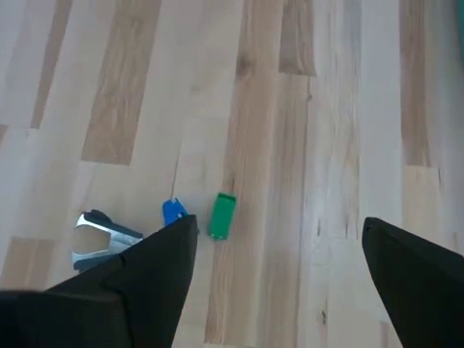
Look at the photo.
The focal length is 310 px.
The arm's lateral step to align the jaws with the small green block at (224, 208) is 3 cm to the left.
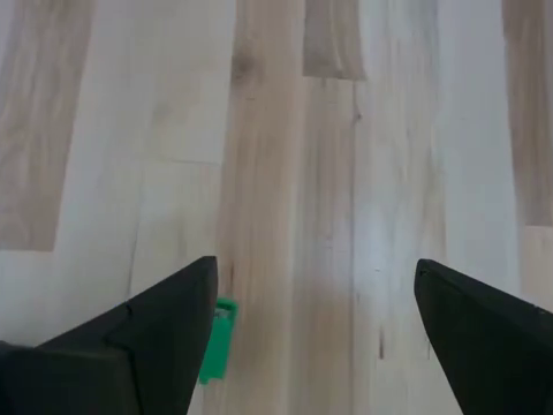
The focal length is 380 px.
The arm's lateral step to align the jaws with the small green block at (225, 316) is 4 cm to the left.
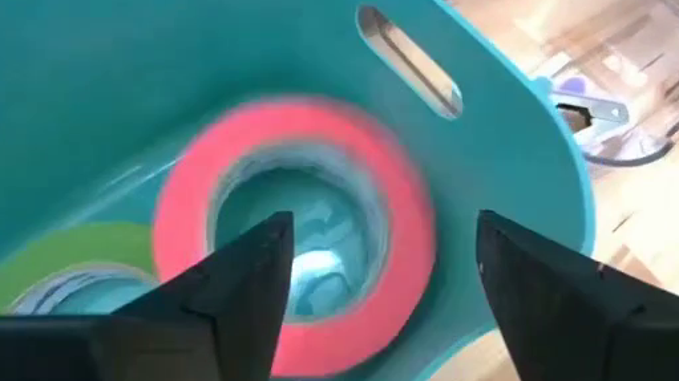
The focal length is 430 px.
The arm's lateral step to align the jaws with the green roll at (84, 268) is 14 cm to the left.
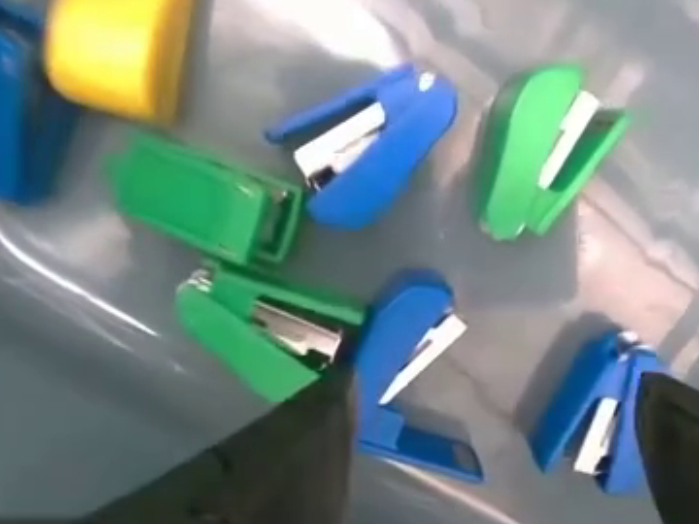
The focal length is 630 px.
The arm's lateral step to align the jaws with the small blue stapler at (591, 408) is 3 cm to the right.
